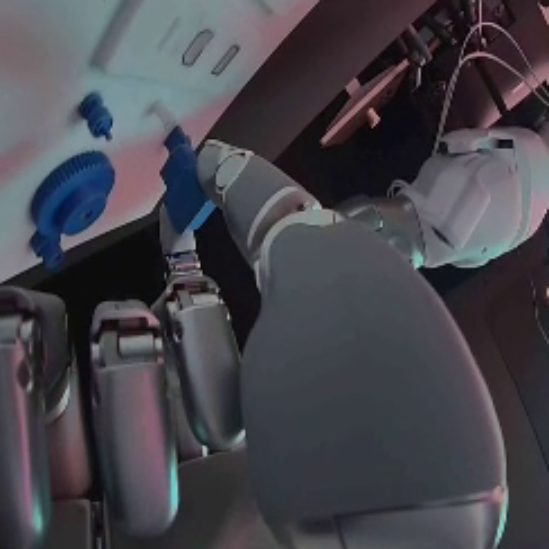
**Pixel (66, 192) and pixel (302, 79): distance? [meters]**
0.319

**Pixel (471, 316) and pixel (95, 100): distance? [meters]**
2.865

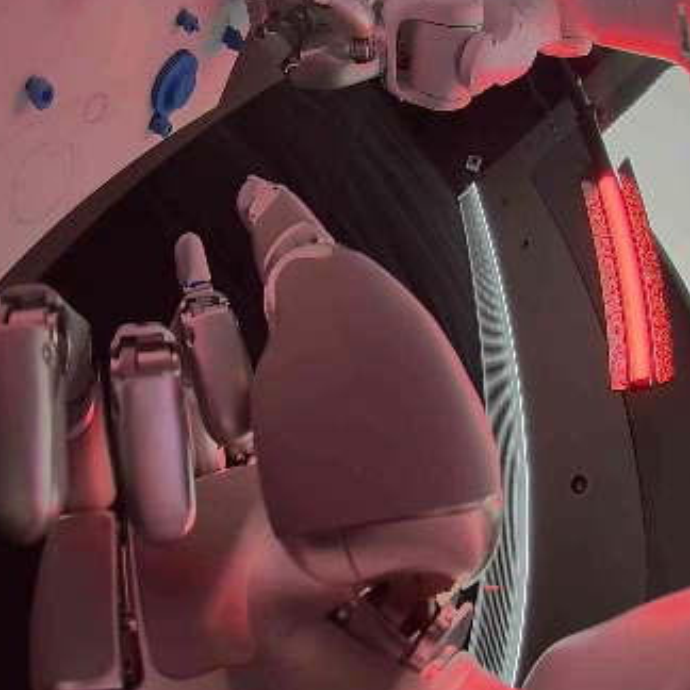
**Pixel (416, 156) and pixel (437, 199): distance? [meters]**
0.381

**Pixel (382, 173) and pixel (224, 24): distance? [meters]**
1.510

